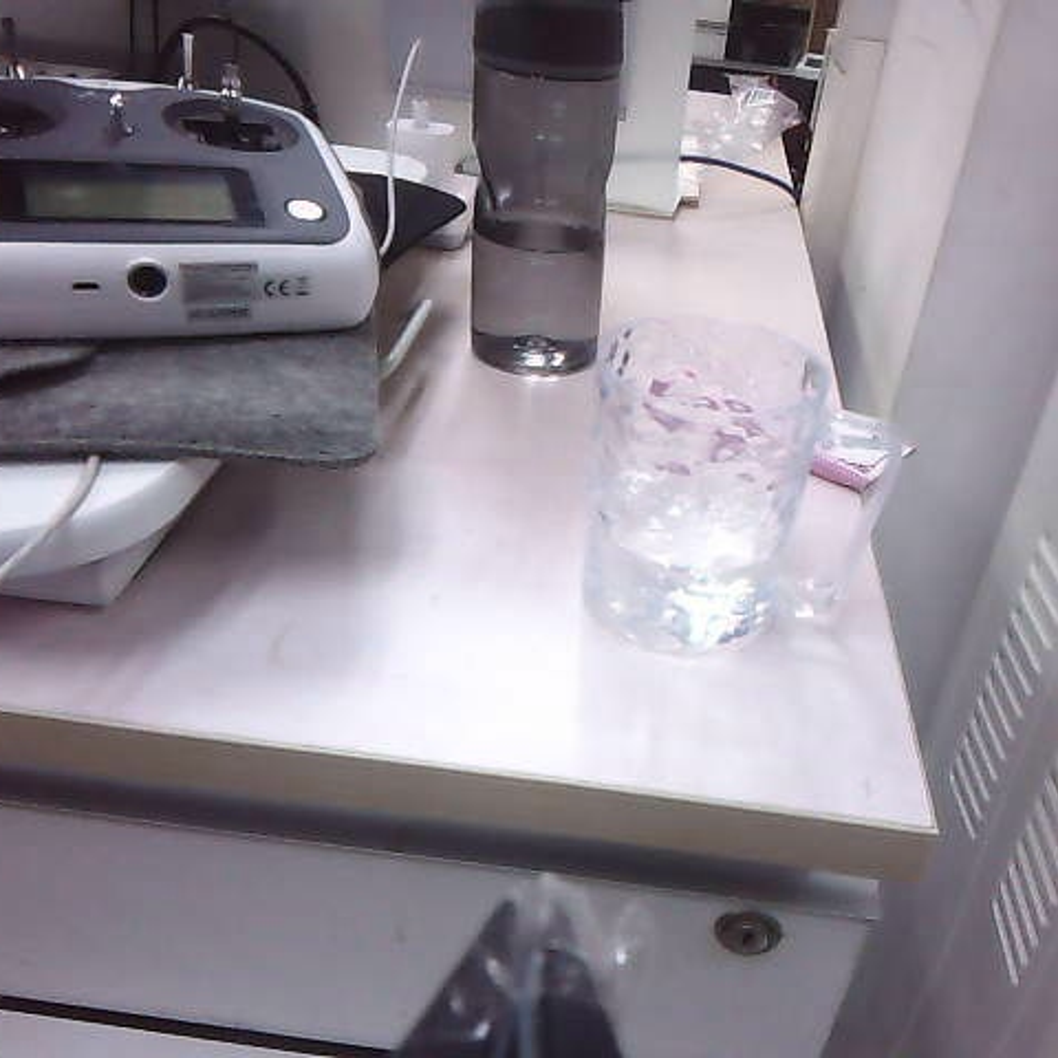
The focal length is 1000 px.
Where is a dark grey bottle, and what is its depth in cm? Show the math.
Pixel: (545, 188)
Opposite edges: (479, 186), (607, 189)
Apparent size = sqrt((607 - 479)^2 + (189 - 186)^2) = 128 px
Actual size: about 6.4 cm
Depth = focal length * actual size / apparent size = 1000 * 6.4 / 128 = 50.0 cm
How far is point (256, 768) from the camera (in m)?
0.31
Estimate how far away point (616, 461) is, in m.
0.32
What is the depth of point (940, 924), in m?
0.59
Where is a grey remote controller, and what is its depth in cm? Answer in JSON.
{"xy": [117, 210], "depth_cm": 35.5}
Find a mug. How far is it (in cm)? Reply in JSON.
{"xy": [699, 486], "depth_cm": 31.6}
